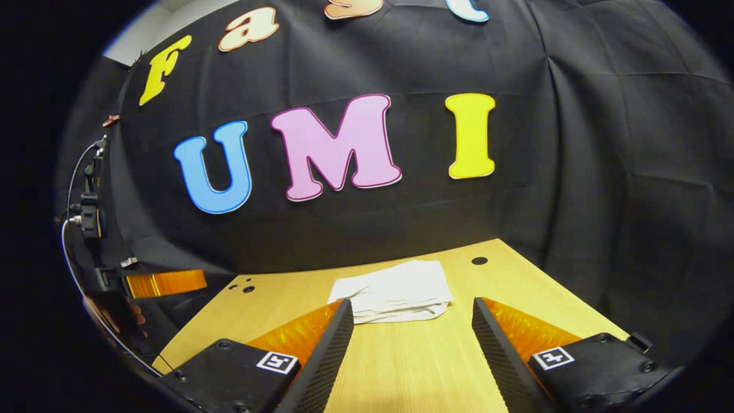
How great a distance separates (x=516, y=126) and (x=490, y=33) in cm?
37.6

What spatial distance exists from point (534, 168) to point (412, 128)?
17.77 inches

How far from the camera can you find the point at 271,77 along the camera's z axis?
0.538 metres

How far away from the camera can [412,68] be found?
54.1 cm

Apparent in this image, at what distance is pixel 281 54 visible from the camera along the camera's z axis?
0.514 meters

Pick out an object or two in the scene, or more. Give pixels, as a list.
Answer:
- table [407, 379]
- trousers [394, 290]
- black cloth wall [601, 149]

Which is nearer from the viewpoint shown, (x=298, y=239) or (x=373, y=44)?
(x=373, y=44)

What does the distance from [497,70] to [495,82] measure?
0.050m

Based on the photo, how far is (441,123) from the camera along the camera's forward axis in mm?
600

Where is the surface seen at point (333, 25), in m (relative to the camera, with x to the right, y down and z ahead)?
(-0.128, -0.576, 0.490)

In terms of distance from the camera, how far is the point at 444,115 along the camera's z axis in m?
0.592

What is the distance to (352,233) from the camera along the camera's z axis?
71.0 centimetres

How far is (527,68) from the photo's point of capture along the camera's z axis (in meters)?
0.523

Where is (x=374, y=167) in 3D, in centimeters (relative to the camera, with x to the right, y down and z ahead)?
(2.0, -12.1, 63.8)

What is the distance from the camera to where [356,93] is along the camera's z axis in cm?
56.7

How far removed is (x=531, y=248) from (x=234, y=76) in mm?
1219
